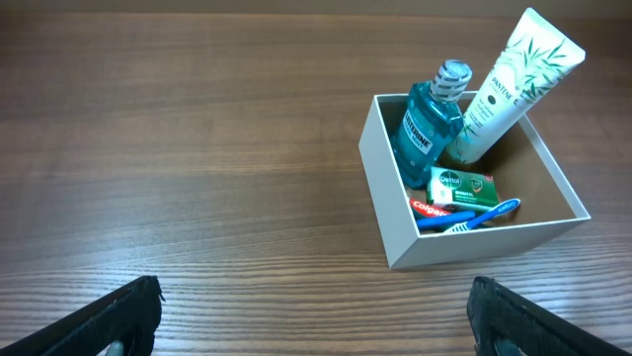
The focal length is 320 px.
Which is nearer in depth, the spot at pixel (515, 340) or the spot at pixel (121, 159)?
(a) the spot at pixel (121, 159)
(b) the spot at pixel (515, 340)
b
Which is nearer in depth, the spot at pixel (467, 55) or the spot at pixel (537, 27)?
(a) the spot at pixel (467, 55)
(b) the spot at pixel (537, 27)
b
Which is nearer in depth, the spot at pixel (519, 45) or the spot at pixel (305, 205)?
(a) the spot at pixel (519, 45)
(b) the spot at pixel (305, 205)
a
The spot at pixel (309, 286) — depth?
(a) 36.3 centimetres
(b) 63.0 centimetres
a
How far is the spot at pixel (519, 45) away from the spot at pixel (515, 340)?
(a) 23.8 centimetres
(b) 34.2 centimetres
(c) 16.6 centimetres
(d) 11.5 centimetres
b
